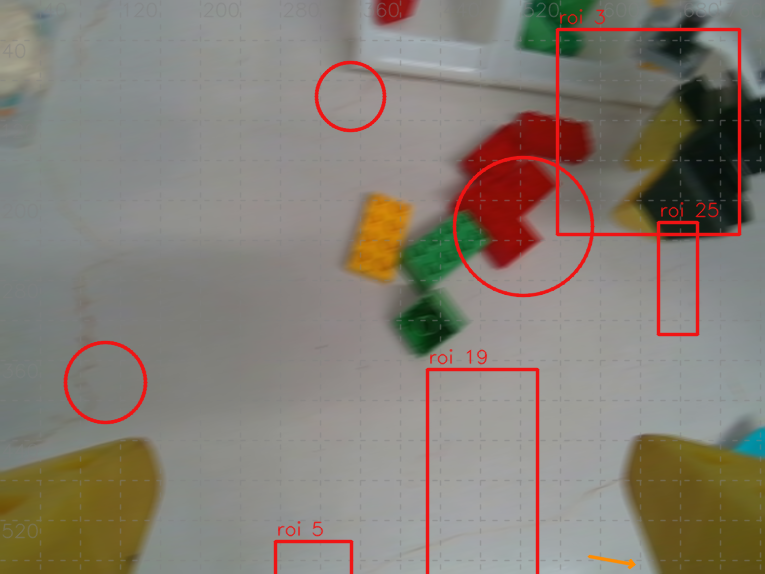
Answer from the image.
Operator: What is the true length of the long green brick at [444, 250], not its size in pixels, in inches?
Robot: 2.5 in.
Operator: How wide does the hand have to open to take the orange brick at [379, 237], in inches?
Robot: 1.3 in.
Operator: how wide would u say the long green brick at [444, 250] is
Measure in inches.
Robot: 1.2 in.
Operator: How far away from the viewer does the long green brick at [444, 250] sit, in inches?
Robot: 13.1 in.
